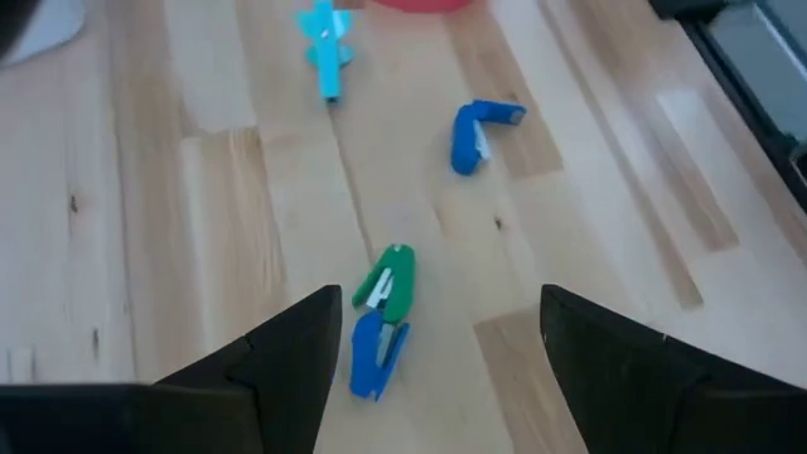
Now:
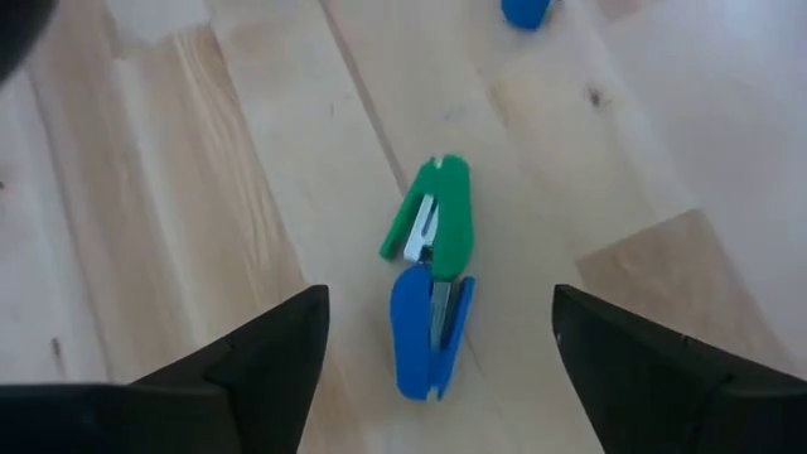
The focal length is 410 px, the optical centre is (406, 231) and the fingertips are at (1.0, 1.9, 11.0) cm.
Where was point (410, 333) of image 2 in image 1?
[363, 354]
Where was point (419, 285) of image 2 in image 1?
[373, 324]
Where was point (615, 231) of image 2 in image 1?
[500, 309]
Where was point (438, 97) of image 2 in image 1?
[402, 206]
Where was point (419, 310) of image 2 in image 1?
[371, 340]
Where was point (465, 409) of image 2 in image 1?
[391, 412]
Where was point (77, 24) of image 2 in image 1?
[158, 108]
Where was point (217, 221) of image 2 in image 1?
[238, 260]
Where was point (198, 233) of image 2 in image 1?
[223, 267]
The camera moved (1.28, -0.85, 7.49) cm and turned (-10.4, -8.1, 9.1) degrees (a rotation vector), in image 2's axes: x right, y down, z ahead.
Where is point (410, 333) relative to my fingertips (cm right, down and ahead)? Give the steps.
Match in image 1: (363, 354)
Lens distortion: small
Corrected for the turn = (363, 354) rotated by (10.4, 8.1, -9.1) degrees = (435, 277)
Disparity in y = 277 - 333 = -56 px
Pixels from centre = 277 - 231 = 46 px
Depth = (focal length * move down - pixels from centre * move ahead) / disparity = (410 * (-0.85) - 46 * 7.49) / (-56) = (-348.5 - 344.54) / (-56) = -693.04 / (-56) = 12.4 cm
Right of the camera = (x - centre x) * depth / focal length = (410 - 406) * 12.4 / 410 = 0.1 cm
Down from the camera = (y - centre y) * depth / focal length = (333 - 231) * 12.4 / 410 = 3.1 cm
From the fingertips = (right, down, depth) - fingertips = (0.1, 3.1, 12.4) - (1.0, 1.9, 11.0) = (-0.9, 1.2, 1.4) cm
Would the fingertips close on that exact spot? maybe
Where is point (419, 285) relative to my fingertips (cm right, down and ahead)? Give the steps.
Match in image 1: (373, 324)
Lens distortion: small
Corrected for the turn = (373, 324) rotated by (10.4, 8.1, -9.1) degrees = (440, 248)
Disparity in y = 248 - 285 = -37 px
Pixels from centre = 248 - 231 = 17 px
Depth = (focal length * move down - pixels from centre * move ahead) / disparity = (410 * (-0.85) - 17 * 7.49) / (-37) = (-348.5 - 127.33) / (-37) = -475.83 / (-37) = 12.9 cm
Right of the camera = (x - centre x) * depth / focal length = (419 - 406) * 12.9 / 410 = 0.4 cm
Down from the camera = (y - centre y) * depth / focal length = (285 - 231) * 12.9 / 410 = 1.7 cm
From the fingertips = (right, down, depth) - fingertips = (0.4, 1.7, 12.9) - (1.0, 1.9, 11.0) = (-0.6, -0.2, 1.9) cm
Would the fingertips close on that exact spot? no
